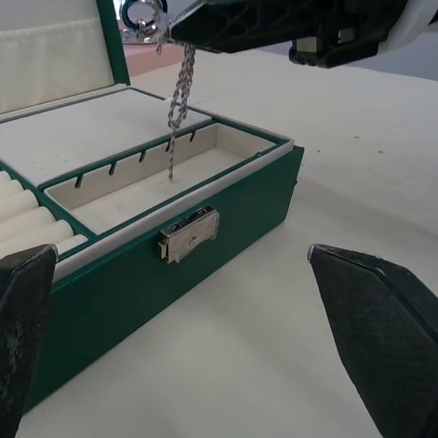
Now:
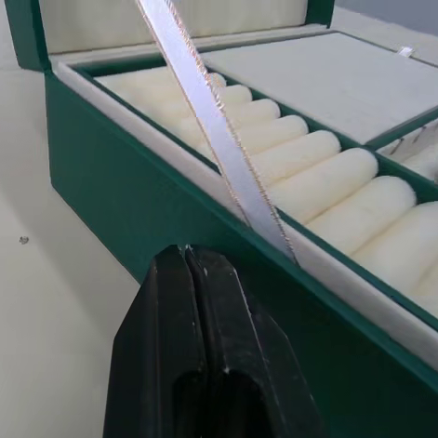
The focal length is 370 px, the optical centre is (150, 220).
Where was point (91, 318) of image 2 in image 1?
out of view
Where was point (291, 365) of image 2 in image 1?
on the gripper
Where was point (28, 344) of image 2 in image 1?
out of view
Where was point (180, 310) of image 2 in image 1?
on the gripper
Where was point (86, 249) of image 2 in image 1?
out of view
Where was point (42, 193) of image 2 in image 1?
out of view
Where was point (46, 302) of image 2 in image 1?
out of view
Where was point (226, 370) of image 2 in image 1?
on the gripper
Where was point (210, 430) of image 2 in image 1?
on the gripper
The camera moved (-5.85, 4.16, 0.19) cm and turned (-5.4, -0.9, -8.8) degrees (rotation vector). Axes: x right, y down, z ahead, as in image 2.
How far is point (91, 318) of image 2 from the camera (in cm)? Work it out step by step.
Match in image 1: out of view, so can't triangulate
Estimated depth ≈ 13.4 cm
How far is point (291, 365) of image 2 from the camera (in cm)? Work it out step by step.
Match in image 1: it moves with the camera, so can't triangulate
Estimated depth ≈ 6.2 cm
